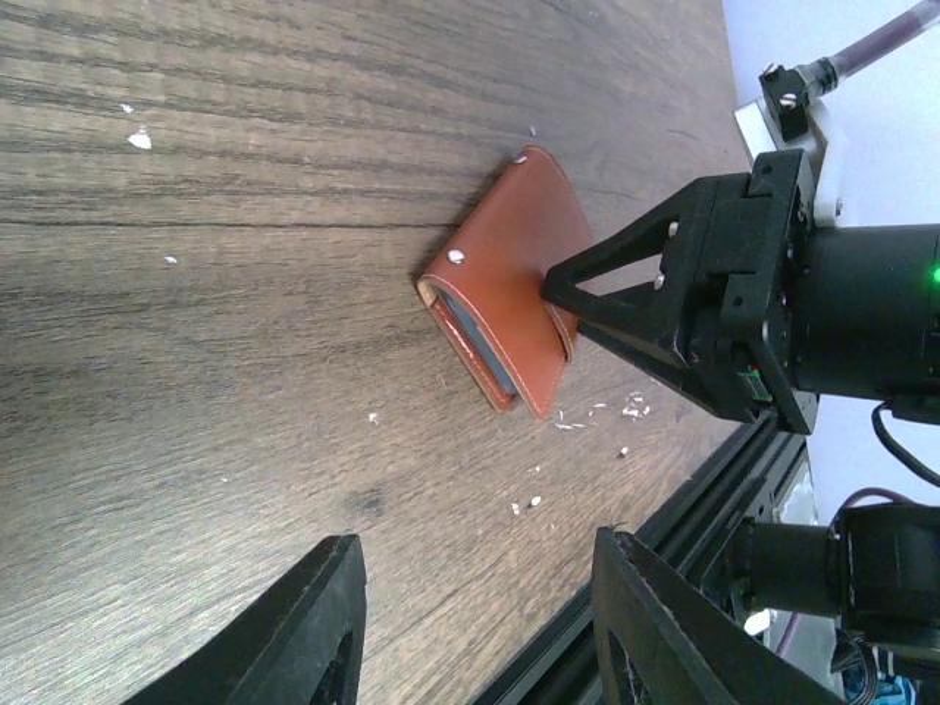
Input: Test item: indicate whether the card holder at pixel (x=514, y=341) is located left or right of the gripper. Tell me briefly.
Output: Compared with the jaws, the card holder at pixel (x=514, y=341) is off to the right.
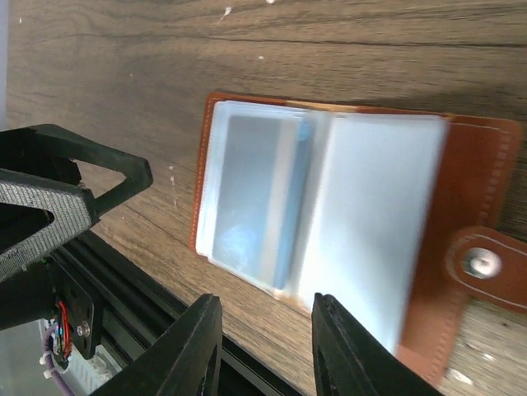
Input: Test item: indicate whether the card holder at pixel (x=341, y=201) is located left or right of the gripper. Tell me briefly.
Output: Compared with the jaws, the card holder at pixel (x=341, y=201) is off to the right.
